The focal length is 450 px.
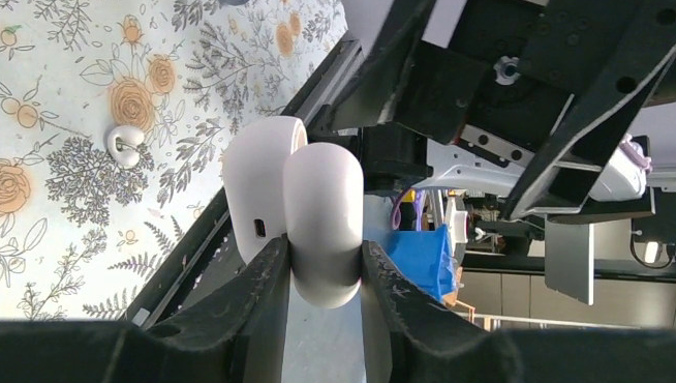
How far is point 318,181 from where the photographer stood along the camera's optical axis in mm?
121

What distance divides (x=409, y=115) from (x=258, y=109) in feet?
0.811

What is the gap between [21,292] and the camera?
0.780ft

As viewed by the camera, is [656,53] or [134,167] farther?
[134,167]

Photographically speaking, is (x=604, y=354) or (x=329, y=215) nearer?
(x=604, y=354)

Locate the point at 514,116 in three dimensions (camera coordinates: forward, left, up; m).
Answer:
(0.248, -0.098, 0.042)

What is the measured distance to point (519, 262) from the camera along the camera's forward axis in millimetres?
5024

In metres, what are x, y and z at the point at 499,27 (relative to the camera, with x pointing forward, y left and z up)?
(0.244, -0.089, 0.090)

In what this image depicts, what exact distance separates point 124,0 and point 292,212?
0.265 meters

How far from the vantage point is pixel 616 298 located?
4462 mm

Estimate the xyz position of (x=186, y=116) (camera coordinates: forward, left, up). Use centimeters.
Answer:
(36.6, 12.6, 6.2)

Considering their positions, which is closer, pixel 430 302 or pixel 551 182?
pixel 430 302

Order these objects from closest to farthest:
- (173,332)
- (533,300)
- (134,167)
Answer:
(173,332) → (134,167) → (533,300)

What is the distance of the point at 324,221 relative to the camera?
0.125m

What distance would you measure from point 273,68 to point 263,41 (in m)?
0.033

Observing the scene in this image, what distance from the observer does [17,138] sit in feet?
0.780

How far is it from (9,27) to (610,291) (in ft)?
17.469

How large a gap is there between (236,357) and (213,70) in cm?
37.6

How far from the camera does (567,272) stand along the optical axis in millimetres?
1084

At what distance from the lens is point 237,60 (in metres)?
0.436

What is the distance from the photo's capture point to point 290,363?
52.5 centimetres

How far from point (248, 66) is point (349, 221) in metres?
0.366

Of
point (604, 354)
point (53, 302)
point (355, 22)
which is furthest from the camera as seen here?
point (355, 22)
